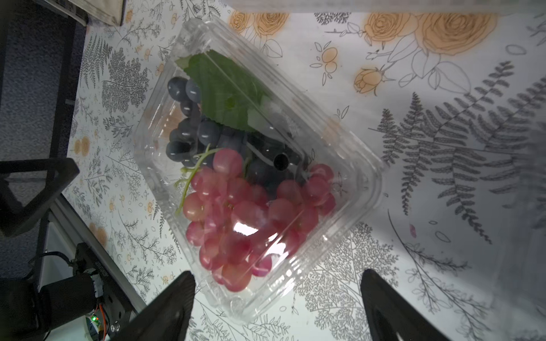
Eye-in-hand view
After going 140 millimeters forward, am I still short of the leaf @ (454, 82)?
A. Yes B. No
B
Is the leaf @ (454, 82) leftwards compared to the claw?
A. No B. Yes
A
